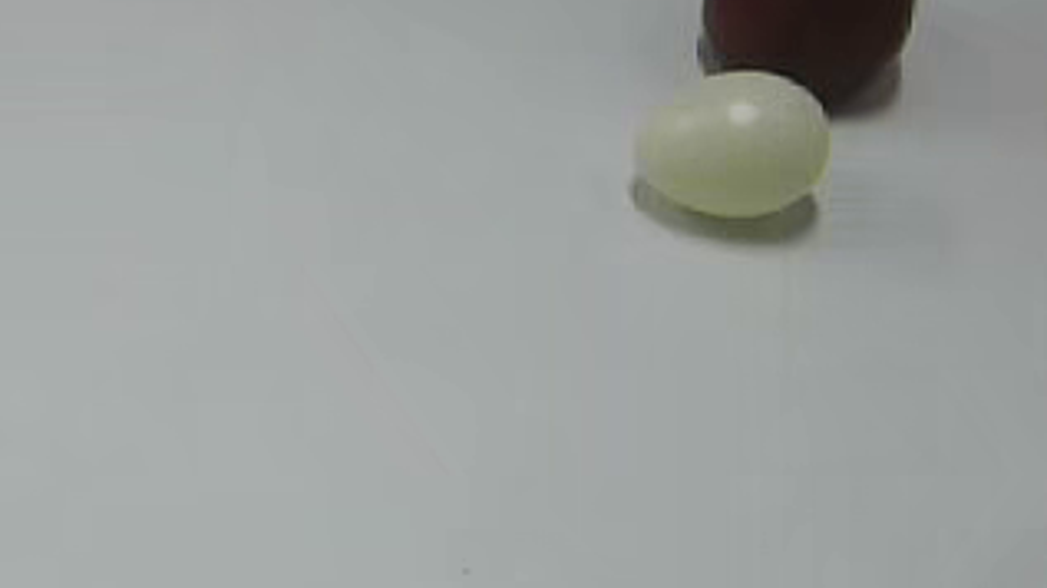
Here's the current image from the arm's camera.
<question>Quick check: is the egg at column 731, row 147 more than 2 cm wide? Format: JSON</question>
<answer>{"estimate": true}</answer>
<question>Would the egg at column 731, row 147 have to shift to the right or to the left to be centred horizontally in the shot? Format: JSON</question>
<answer>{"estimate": "left"}</answer>
